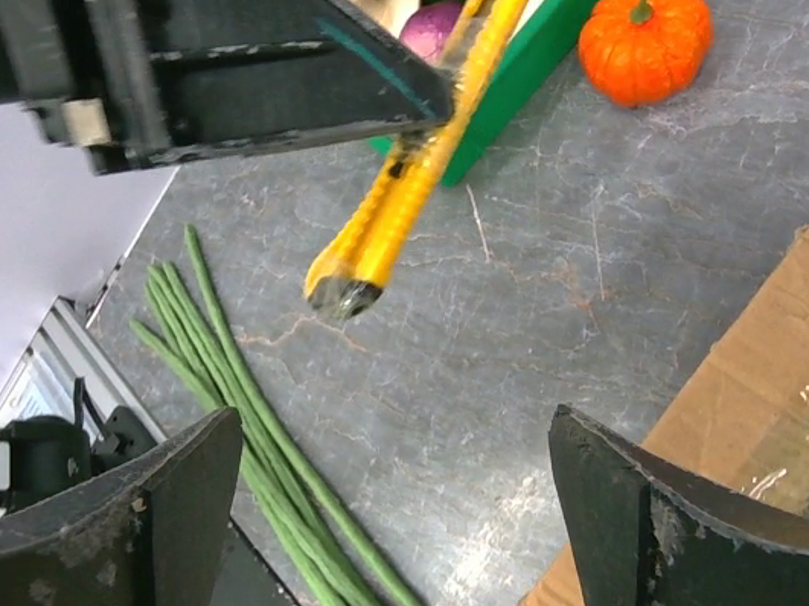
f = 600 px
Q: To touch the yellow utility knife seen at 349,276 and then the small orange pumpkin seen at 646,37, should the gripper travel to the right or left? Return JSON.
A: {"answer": "right"}
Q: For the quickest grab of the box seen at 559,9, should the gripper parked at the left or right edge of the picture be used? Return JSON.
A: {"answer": "right"}
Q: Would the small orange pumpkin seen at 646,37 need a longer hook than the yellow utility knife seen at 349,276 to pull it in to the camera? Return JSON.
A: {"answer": "yes"}
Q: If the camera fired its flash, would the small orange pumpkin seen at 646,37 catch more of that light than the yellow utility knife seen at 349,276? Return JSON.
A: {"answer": "no"}
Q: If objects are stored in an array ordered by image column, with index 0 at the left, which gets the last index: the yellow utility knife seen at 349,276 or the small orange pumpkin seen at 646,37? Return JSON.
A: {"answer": "the small orange pumpkin"}
